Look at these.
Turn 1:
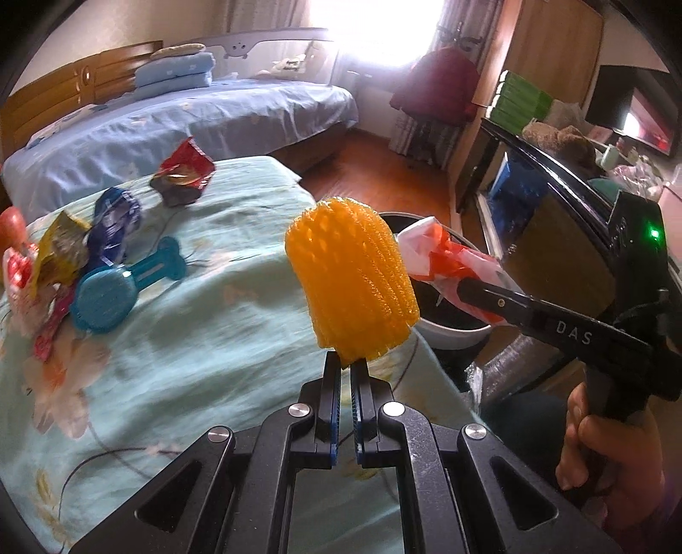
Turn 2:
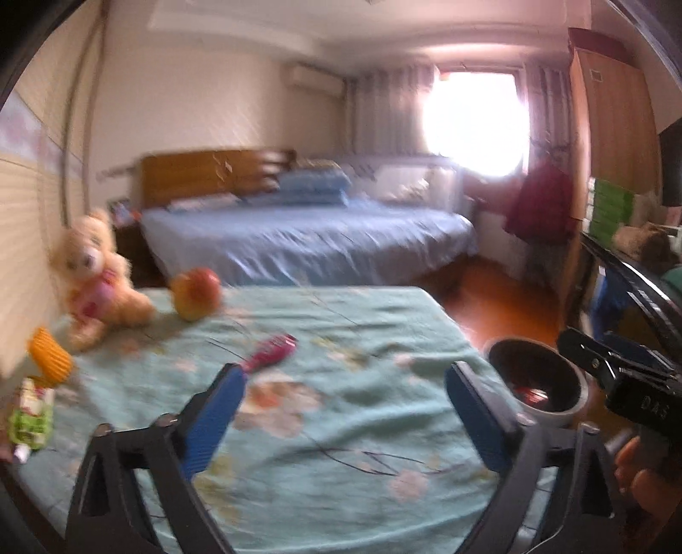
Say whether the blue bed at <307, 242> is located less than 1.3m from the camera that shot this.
Yes
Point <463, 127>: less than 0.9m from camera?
No
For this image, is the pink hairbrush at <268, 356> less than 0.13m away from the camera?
No
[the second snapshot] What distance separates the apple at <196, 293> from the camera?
0.358m
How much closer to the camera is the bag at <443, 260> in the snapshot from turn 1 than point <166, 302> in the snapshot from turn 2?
0.263m
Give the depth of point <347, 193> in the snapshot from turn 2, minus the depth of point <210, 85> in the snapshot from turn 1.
1.346m
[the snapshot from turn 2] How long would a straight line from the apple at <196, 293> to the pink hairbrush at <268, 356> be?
0.160m
